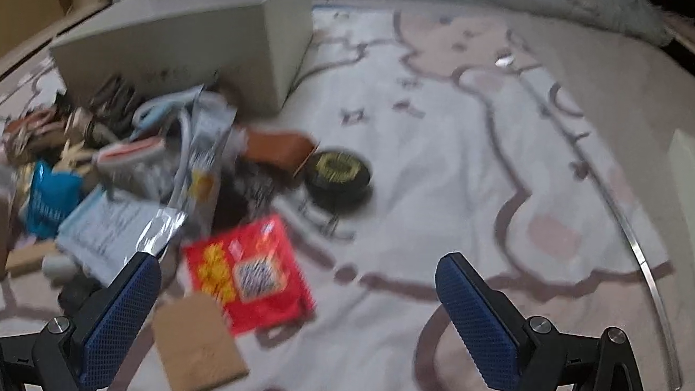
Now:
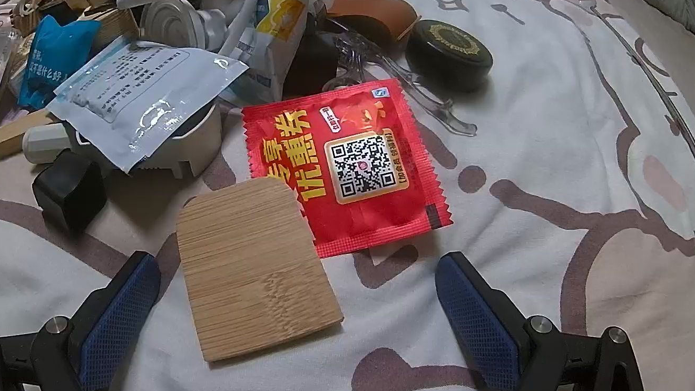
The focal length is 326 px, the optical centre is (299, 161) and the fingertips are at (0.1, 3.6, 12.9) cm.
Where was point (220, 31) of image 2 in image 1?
[168, 182]
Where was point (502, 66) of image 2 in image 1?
[387, 174]
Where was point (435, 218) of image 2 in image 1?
[303, 308]
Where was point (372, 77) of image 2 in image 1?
[273, 209]
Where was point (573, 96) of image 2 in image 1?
[454, 184]
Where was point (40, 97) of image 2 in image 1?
[45, 228]
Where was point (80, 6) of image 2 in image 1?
[61, 142]
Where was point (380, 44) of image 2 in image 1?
[282, 178]
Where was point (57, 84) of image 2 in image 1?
[58, 222]
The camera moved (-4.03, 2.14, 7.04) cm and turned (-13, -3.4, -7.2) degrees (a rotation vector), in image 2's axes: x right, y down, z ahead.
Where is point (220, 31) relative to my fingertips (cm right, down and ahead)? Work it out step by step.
Match in image 1: (168, 182)
Lens distortion: too large to triangulate
Depth by eye ≈ 16.3 cm
Right of the camera ≈ -4.3 cm
Down from the camera ≈ -7.1 cm
From the fingertips = (right, down, depth) - fingertips = (-4.3, -7.1, 16.3) - (0.1, 3.6, 12.9) = (-4.4, -10.7, 3.4) cm
If I closed now, would that point be between the fingertips? no
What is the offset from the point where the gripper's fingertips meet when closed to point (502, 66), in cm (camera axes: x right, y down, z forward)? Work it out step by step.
Match in image 1: (387, 174)
Lens distortion: too large to triangulate
Depth by eye ≈ 16.8 cm
Right of the camera ≈ 12.7 cm
Down from the camera ≈ -5.9 cm
From the fingertips = (right, down, depth) - fingertips = (12.7, -5.9, 16.8) - (0.1, 3.6, 12.9) = (12.6, -9.5, 3.9) cm
If I closed now, would that point be between the fingertips? no
